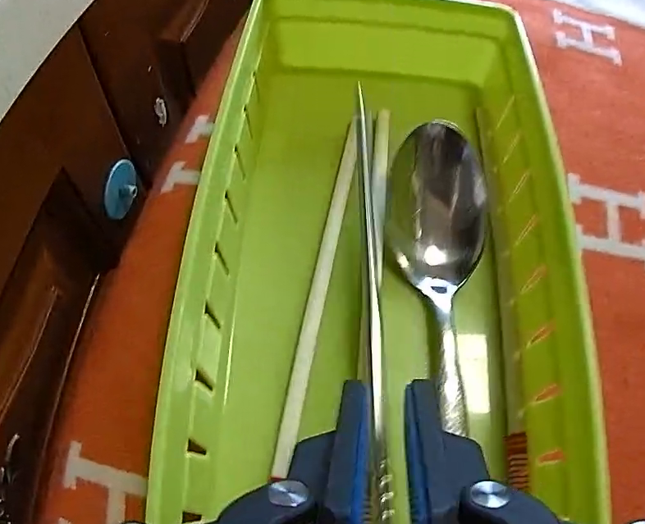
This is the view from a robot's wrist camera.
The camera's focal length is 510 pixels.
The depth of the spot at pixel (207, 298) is 15.0cm.
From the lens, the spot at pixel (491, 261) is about 18.7cm away.
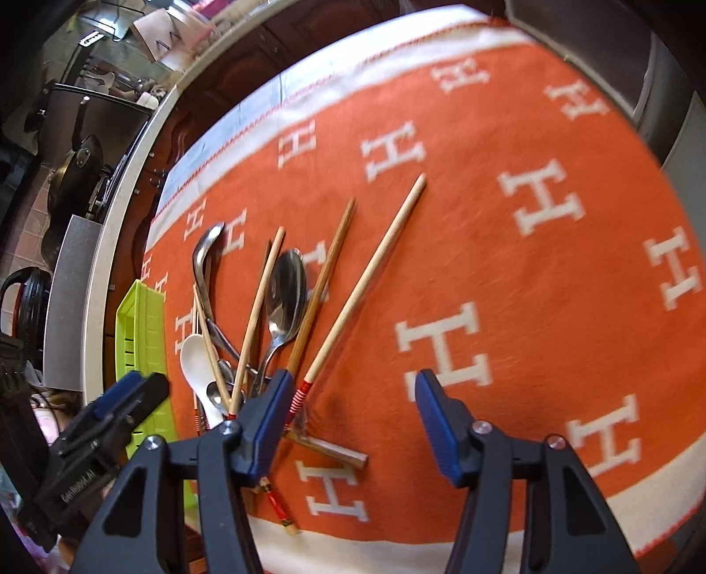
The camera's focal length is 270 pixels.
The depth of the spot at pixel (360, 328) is 16.4cm.
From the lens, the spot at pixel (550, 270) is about 11.8cm away.
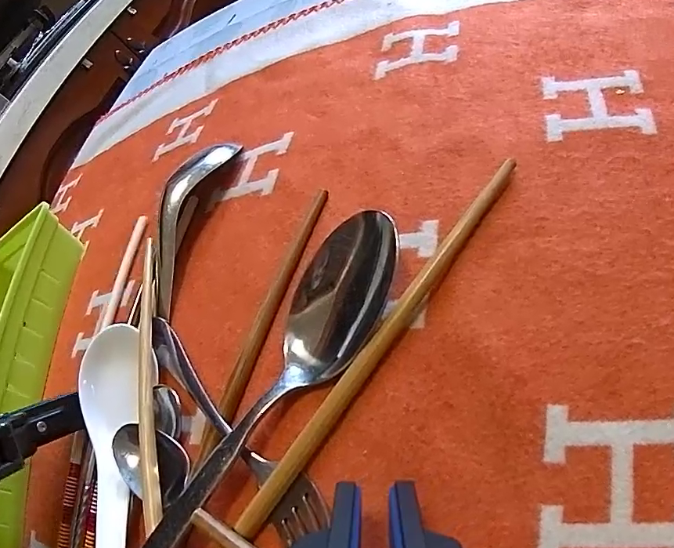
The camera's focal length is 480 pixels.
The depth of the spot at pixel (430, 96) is 21.7cm.
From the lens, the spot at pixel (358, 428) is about 14.7cm away.
